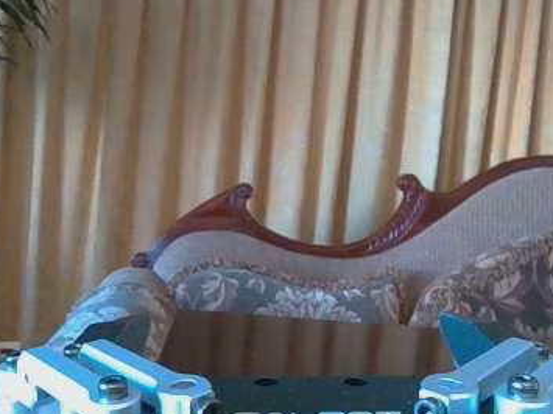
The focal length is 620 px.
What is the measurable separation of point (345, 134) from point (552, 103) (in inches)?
36.36

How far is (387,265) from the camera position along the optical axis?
203.0 cm

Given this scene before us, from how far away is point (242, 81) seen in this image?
2.525 meters

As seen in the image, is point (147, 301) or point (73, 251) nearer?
point (147, 301)

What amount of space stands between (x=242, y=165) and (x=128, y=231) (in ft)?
1.807

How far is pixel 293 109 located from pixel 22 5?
109.9 centimetres

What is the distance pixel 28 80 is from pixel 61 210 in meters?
0.552

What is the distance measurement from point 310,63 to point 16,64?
1.176 metres

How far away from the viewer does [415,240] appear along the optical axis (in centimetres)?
209.1

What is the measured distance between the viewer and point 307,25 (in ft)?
8.247

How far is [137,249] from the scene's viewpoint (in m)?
2.580

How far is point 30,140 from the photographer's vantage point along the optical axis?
248.2 cm

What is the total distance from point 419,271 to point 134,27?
147.9cm

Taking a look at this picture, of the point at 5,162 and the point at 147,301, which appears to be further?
the point at 5,162

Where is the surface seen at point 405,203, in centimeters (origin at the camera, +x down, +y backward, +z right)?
(-1.5, -209.5, 43.9)

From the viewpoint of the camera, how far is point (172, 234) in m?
2.002

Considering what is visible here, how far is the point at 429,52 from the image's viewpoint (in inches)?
99.88

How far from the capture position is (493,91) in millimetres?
2639

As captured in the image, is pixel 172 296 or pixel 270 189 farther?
pixel 270 189

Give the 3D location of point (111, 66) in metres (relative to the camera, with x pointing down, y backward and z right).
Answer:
(-0.579, -2.483, -0.676)

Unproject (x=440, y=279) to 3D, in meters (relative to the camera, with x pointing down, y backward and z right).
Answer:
(0.222, -1.912, 0.504)
